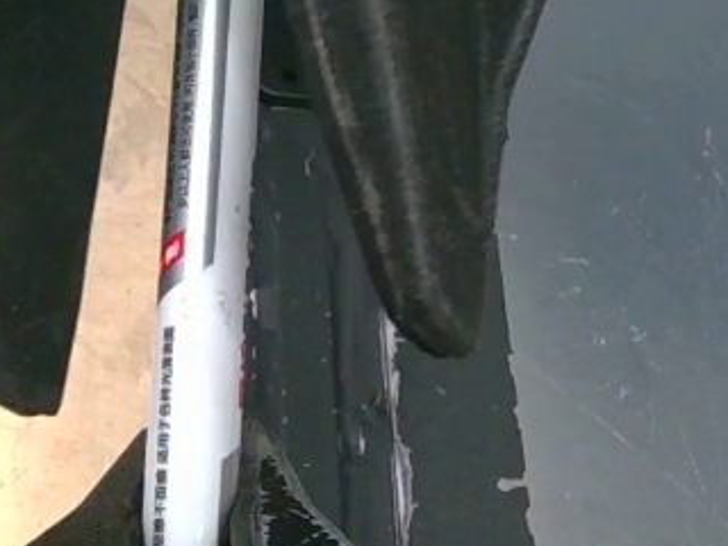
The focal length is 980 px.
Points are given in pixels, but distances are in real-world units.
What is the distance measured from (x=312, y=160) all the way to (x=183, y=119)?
0.979 ft

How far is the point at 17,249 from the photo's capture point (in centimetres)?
11.8

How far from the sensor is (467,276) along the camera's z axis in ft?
0.297

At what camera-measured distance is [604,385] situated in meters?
0.401

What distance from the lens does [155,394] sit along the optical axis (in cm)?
10.2

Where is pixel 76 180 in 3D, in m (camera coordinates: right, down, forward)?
(-0.040, -0.013, 0.131)

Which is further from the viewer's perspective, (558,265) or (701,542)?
(558,265)

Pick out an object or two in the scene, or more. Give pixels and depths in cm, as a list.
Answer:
- silver marker [203, 249]: 10.5 cm

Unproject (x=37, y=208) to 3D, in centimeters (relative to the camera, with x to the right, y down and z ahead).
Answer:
(-4.2, -0.8, 12.3)

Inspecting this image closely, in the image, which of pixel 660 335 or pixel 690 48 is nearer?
pixel 660 335

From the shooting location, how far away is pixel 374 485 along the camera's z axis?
1.166 ft

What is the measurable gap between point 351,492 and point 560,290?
126 mm

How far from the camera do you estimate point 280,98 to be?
0.411 metres

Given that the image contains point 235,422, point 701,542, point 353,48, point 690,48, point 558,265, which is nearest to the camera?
point 353,48

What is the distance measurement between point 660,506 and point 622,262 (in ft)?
0.335

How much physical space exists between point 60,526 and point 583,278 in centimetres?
34.5

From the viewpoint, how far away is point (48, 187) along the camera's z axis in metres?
0.125

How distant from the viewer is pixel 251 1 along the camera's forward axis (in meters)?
0.117
